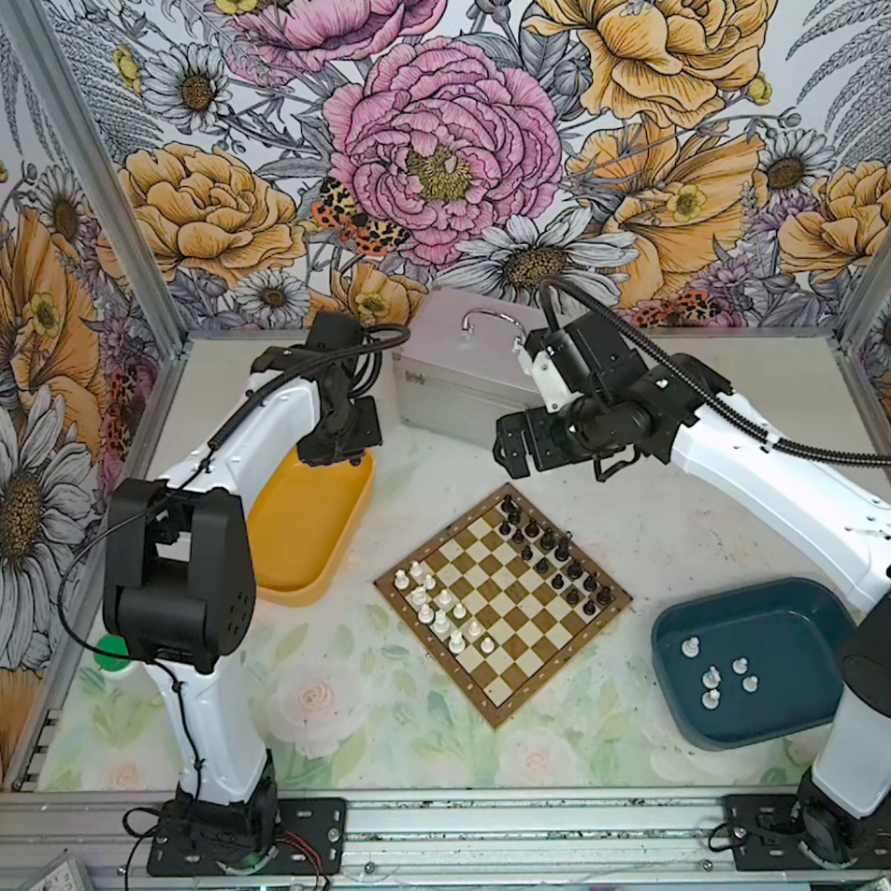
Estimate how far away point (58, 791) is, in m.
0.79
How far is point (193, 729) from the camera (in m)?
0.58
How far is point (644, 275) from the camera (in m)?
1.20
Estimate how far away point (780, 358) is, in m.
1.24
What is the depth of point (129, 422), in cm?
113.9
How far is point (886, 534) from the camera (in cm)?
48.1
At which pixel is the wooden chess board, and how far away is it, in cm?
(490, 601), 91.3 cm
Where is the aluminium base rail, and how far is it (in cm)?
(639, 833), 76.9 cm
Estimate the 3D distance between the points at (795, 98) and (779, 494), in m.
0.70
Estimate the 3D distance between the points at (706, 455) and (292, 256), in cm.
83.4
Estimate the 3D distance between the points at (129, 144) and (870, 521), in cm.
103.9
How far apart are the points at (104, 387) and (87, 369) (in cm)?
4.5
